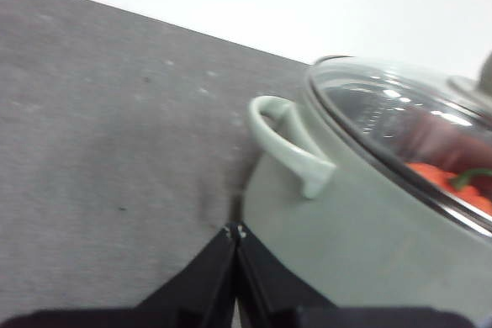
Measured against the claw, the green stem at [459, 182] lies right.
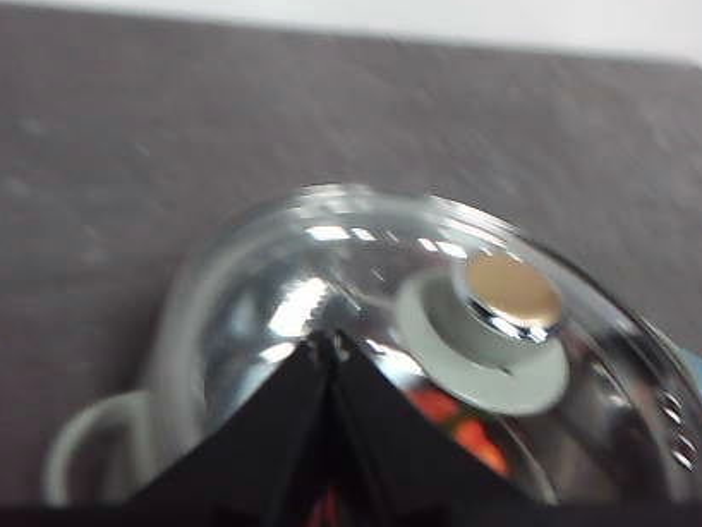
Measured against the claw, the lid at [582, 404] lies right.
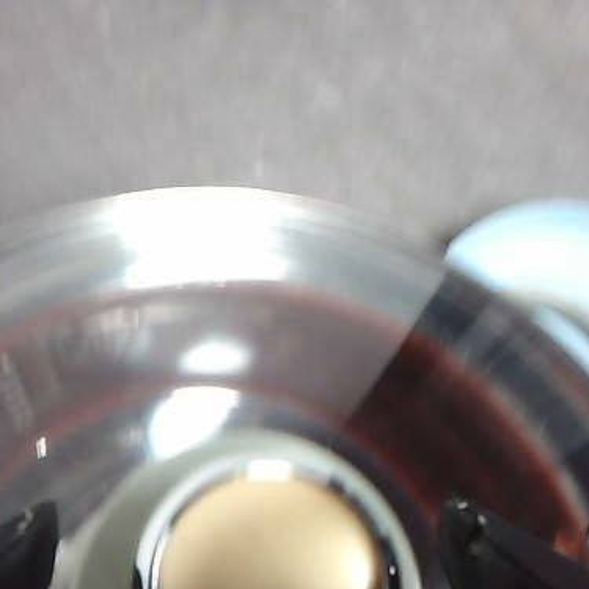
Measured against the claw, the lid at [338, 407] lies right.
